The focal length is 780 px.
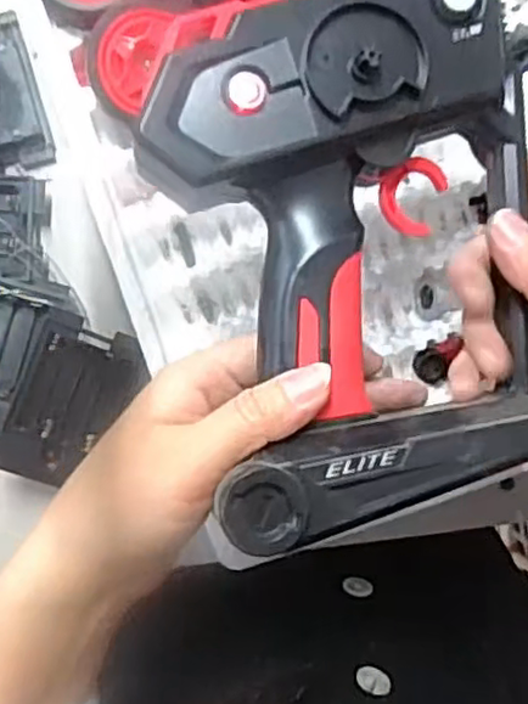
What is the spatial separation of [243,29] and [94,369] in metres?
0.186

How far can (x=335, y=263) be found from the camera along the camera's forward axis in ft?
0.922

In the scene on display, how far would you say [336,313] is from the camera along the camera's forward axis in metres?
0.282

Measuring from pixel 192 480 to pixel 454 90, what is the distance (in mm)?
164

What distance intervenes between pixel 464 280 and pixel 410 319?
94 millimetres

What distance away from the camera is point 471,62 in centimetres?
28.1

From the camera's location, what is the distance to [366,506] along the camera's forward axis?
0.855 feet

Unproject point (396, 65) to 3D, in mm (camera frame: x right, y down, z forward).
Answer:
(46, -99, 276)

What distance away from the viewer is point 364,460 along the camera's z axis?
259 mm

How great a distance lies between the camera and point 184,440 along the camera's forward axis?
0.263 meters

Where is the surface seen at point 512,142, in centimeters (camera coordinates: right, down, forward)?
(9.4, -7.9, 30.0)

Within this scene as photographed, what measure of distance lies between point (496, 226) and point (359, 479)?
0.107 meters

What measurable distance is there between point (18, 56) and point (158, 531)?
27.4 centimetres

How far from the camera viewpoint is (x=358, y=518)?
26.0 cm

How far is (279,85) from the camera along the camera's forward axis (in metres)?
0.274

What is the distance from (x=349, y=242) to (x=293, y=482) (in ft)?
0.292

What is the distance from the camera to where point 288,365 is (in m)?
0.281

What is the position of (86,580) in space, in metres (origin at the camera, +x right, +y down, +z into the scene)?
(-0.061, 0.079, 0.266)
